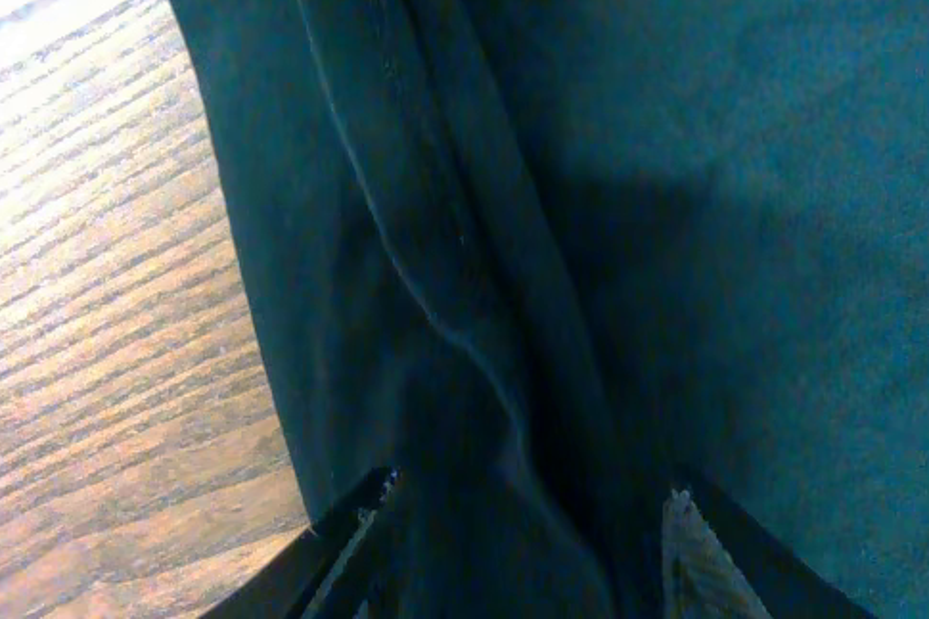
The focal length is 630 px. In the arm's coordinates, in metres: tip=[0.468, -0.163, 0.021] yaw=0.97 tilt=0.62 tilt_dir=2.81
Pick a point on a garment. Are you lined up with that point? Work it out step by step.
Garment: at (677, 186)
Going straight down, the gripper lands at: (532, 477)
Offset right in the picture ≈ 0.026 m
Offset up in the picture ≈ 0.053 m
Picture right, in the arm's axes = (cos(yaw), sin(yaw)) = (cos(0.97), sin(0.97)) = (0.565, 0.825)
Picture up, in the arm's axes = (-sin(yaw), cos(yaw)) = (-0.825, 0.565)
Move = offset right · picture right + offset up · picture up = 0.026 · (0.565, 0.825) + 0.053 · (-0.825, 0.565) = (-0.029, 0.051) m
Target = tip + move = (0.468, -0.163) + (-0.029, 0.051) = (0.439, -0.112) m
Length of the move = √((-0.029)² + 0.051²) = 0.059 m
Lined up (within 0.02 m)? 0.059 ≥ 0.02, so no
